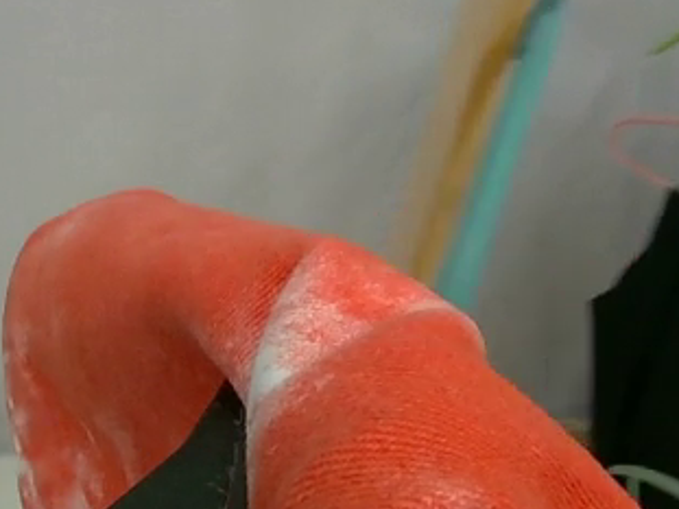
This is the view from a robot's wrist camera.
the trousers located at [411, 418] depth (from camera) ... 0.088 meters
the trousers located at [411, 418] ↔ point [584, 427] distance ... 0.857 meters
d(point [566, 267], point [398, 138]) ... 0.250 meters
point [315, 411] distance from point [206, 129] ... 0.574 meters
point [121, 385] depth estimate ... 0.164 meters
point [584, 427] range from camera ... 0.894 meters
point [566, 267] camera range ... 0.846 meters
